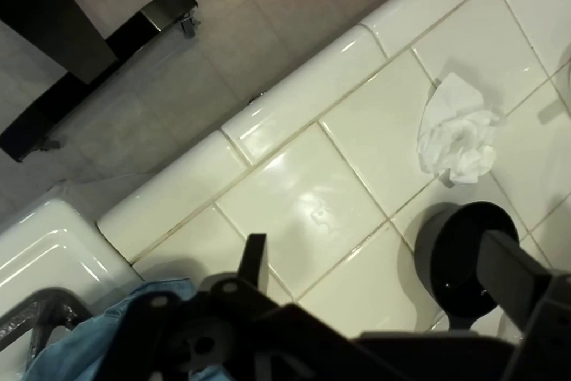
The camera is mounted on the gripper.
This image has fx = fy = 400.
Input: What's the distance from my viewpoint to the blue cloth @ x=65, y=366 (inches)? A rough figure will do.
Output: About 10 inches.
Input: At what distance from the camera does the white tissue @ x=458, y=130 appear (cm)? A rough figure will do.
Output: About 36 centimeters.
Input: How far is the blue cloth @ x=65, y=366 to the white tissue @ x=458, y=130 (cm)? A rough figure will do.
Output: About 36 centimeters.
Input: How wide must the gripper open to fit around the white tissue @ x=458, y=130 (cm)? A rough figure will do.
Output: About 7 centimeters.
